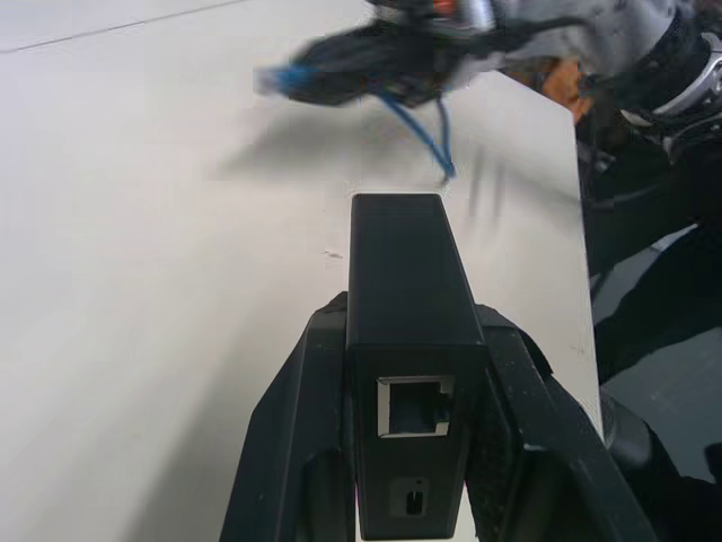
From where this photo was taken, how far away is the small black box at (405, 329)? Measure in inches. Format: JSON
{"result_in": 2.5}
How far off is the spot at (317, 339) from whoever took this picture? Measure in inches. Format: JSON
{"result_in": 2.9}
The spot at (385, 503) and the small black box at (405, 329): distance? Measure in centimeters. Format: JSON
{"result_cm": 3.5}
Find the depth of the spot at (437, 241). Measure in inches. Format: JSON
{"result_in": 3.4}
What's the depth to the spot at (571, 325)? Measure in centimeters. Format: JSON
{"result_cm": 28.3}
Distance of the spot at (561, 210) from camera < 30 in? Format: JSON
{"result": true}
